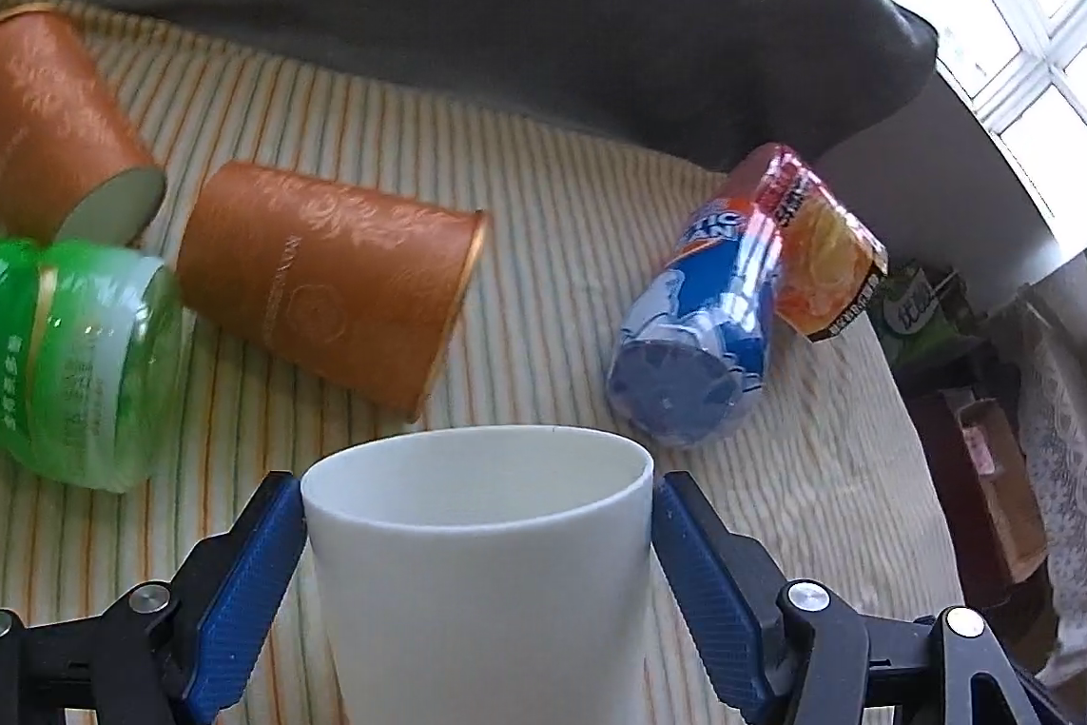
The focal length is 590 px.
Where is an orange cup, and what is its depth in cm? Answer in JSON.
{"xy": [339, 280], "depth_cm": 15.7}
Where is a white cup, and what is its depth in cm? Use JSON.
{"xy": [482, 563], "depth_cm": 8.7}
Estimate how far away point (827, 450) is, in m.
0.30
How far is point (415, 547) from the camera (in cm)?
8.8
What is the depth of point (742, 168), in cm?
32.0
